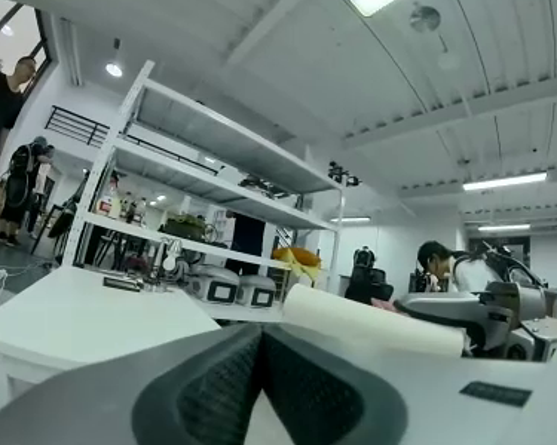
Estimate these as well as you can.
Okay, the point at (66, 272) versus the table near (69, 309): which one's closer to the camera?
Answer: The table near (69, 309) is nearer.
